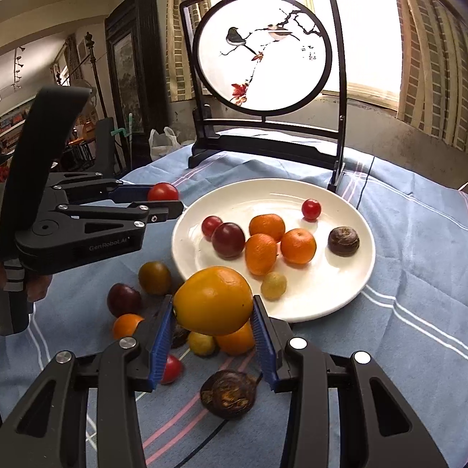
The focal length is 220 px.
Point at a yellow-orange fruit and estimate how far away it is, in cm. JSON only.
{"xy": [212, 298], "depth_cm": 10.4}
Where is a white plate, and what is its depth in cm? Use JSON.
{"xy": [349, 288], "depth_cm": 18.9}
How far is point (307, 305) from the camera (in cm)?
19.8
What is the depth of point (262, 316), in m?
0.099
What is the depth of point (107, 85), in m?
1.457
